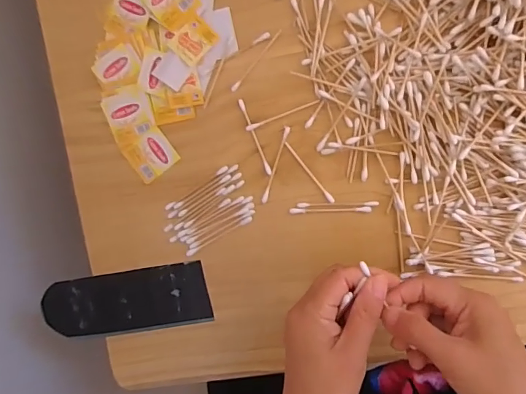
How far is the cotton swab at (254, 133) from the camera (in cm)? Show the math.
Endpoints: (238, 99), (270, 175)
Actual size ~ 7.5 cm
Size in the image = sqrt((270 - 238)**2 + (175 - 99)**2) = 82 px
Focal length ~ 430 px
Depth = focal length * actual size / size in the image = 430 * 7.5 / 82 = 39.3 cm
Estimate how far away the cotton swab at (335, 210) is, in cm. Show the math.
Endpoints: (289, 211), (372, 209)
Actual size ~ 7.4 cm
Size in the image = sqrt((372 - 289)**2 + (211 - 209)**2) = 83 px
Depth = focal length * actual size / size in the image = 430 * 7.4 / 83 = 38.3 cm
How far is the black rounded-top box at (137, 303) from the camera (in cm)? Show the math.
Endpoints: (43, 315), (207, 290)
Actual size ~ 16.1 cm
Size in the image = sqrt((207 - 43)**2 + (315 - 290)**2) = 166 px
Depth = focal length * actual size / size in the image = 430 * 16.1 / 166 = 41.7 cm
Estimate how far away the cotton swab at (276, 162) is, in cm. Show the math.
Endpoints: (288, 126), (263, 204)
Actual size ~ 7.4 cm
Size in the image = sqrt((288 - 263)**2 + (204 - 126)**2) = 82 px
Depth = focal length * actual size / size in the image = 430 * 7.4 / 82 = 38.8 cm
